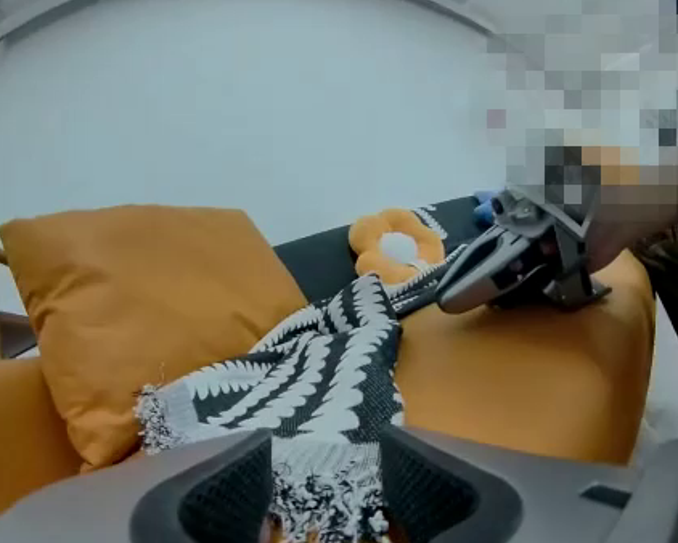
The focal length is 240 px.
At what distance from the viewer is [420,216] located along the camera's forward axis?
0.968 metres

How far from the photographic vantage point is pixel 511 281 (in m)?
0.191

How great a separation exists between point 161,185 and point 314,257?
0.563 meters

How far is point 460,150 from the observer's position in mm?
1316

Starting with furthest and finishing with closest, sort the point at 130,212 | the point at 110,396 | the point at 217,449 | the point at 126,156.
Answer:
the point at 126,156 → the point at 130,212 → the point at 110,396 → the point at 217,449

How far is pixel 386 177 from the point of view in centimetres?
102.1

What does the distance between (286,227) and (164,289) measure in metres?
0.520

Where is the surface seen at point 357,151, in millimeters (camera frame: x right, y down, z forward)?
(80, -512, 1002)

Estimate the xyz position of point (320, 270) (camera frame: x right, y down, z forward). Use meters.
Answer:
(-0.054, -0.003, 0.717)

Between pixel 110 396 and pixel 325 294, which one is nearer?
pixel 110 396

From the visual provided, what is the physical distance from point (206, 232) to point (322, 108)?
867 millimetres

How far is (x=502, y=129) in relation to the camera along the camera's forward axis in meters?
1.259

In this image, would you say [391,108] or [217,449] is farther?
[391,108]

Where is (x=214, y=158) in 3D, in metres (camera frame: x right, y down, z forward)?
(-0.425, -0.408, 0.766)

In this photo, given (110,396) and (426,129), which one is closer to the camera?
(110,396)

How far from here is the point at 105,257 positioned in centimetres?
26.3

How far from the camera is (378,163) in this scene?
3.372ft

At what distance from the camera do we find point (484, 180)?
1.336m

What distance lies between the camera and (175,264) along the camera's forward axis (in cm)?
35.0

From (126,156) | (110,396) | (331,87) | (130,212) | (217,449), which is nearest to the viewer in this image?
(217,449)

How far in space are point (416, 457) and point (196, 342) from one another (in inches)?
13.24

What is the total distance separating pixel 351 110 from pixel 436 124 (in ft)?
1.843

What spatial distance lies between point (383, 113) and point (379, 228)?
762mm
